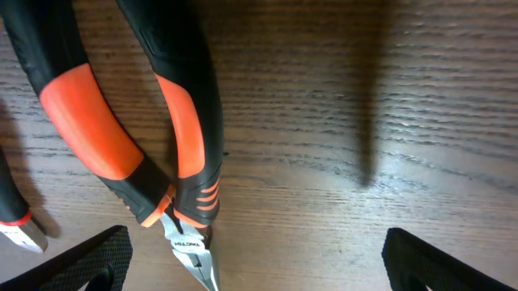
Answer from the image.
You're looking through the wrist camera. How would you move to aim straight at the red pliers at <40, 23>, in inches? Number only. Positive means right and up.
(-2.2, 2.8)

